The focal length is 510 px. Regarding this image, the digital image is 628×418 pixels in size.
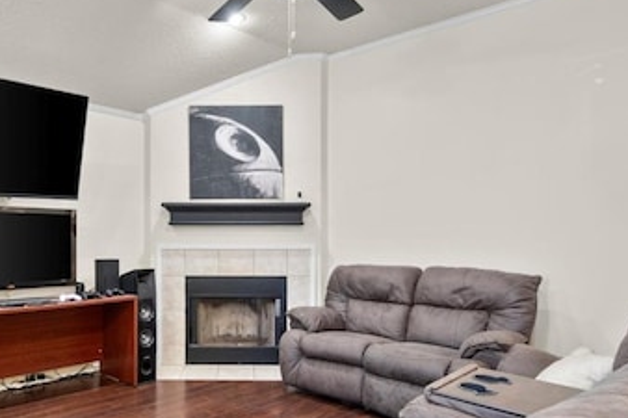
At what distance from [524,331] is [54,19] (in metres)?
3.81

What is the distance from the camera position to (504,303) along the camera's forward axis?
3.74 m

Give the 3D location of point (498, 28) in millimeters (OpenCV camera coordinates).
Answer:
(1340, -1330, 4238)

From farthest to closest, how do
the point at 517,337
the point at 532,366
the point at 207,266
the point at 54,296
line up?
the point at 207,266
the point at 54,296
the point at 517,337
the point at 532,366

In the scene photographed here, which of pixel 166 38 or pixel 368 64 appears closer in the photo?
pixel 166 38

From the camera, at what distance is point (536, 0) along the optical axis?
4087 mm

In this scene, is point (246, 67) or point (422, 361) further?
point (246, 67)

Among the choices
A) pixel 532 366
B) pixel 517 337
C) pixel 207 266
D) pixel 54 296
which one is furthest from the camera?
pixel 207 266

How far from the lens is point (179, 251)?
478 centimetres

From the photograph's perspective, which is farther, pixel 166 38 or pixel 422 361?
pixel 166 38

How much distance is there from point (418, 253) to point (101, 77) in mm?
3059

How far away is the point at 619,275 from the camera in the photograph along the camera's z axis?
145 inches

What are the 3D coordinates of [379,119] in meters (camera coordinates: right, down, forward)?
(0.54, -0.77, 4.75)

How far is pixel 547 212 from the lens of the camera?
3.97 metres

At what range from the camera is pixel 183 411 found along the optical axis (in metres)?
3.46

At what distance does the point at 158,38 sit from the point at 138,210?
68.5 inches

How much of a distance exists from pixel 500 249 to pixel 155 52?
312cm

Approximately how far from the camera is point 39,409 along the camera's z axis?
3.35 metres

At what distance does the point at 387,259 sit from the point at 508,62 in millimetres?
1770

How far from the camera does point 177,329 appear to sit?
15.4 feet

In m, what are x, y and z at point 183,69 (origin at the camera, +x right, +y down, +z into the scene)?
(-1.17, -1.21, 4.50)

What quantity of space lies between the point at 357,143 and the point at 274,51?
112cm

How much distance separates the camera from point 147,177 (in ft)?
16.3
